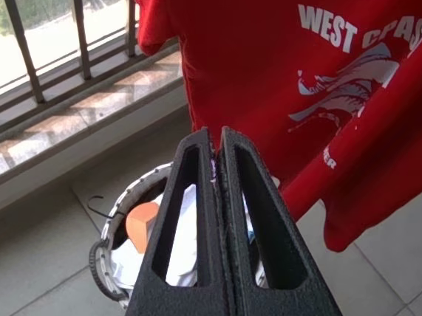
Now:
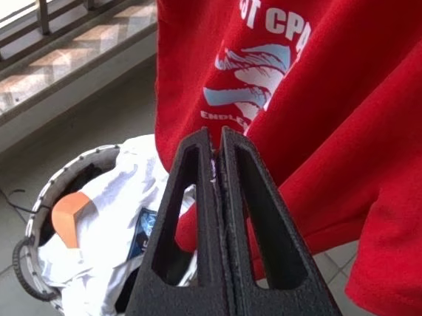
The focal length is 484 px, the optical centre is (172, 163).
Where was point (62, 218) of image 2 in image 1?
[135, 224]
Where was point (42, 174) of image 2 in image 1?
[120, 183]
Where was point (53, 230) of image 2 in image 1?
[126, 236]
